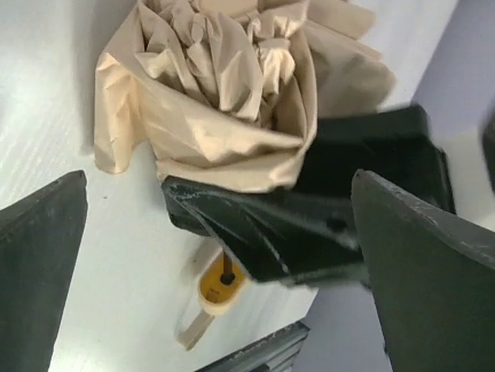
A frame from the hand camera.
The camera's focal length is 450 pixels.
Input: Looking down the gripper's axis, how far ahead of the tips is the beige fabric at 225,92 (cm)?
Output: 3.0
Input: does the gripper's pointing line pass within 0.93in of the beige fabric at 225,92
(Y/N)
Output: Y
